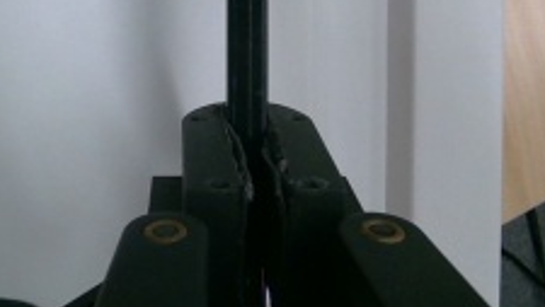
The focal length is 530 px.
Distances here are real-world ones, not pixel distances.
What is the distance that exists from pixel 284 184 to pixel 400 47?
0.649ft

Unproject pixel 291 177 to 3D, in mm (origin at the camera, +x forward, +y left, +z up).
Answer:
(82, -3, -4)

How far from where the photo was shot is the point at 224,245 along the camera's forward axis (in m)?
0.080

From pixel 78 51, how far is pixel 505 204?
254mm

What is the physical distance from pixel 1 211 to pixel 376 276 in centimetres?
16.7

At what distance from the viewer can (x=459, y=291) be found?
6.5cm

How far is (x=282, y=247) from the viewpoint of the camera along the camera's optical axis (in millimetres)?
82

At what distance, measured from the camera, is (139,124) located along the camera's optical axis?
20.7 cm

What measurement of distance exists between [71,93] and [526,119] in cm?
26.1

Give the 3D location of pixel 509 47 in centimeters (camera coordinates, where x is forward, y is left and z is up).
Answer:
(32.0, -13.5, 6.2)

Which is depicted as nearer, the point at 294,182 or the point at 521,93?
the point at 294,182

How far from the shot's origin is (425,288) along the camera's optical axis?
0.065 meters

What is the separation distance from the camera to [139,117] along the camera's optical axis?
0.679 feet

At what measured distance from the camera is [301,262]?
8.2 centimetres

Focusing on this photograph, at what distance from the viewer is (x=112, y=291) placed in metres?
0.060

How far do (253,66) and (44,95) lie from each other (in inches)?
4.86

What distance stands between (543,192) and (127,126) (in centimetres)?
25.6

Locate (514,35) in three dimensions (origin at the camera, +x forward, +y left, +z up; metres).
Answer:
(0.321, -0.138, 0.069)

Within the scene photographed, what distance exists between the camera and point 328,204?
80 mm
